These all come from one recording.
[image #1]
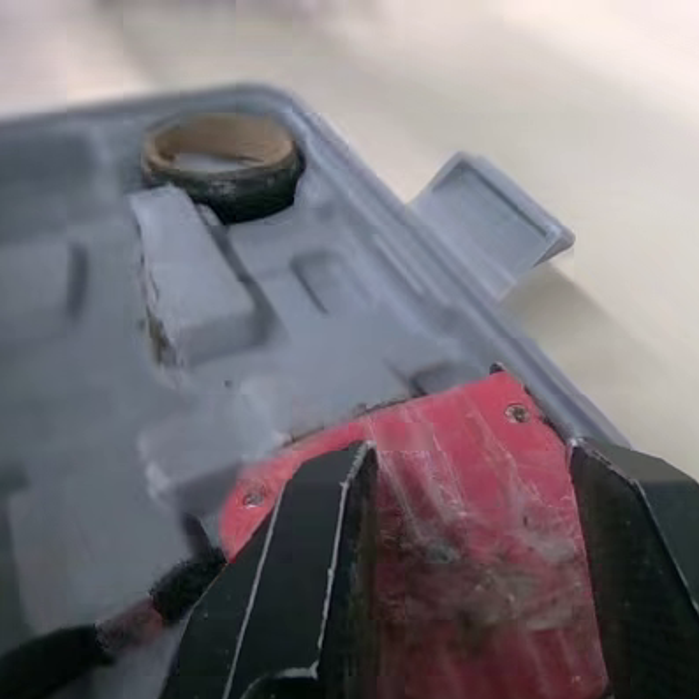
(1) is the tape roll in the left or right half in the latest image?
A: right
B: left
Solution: B
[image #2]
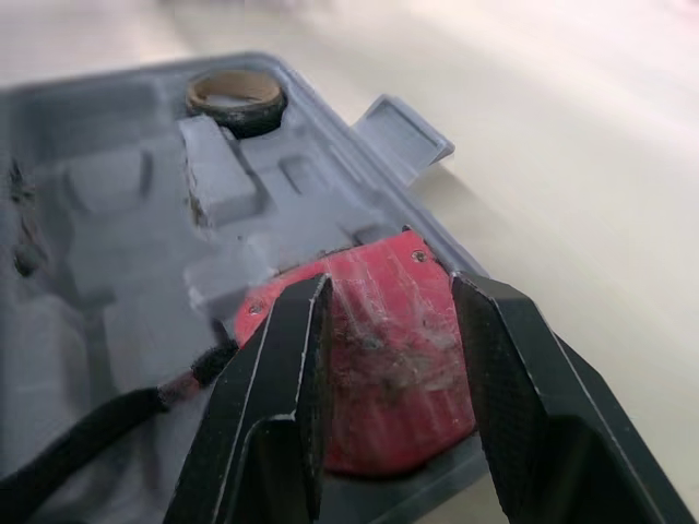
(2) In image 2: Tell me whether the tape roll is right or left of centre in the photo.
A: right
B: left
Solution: B
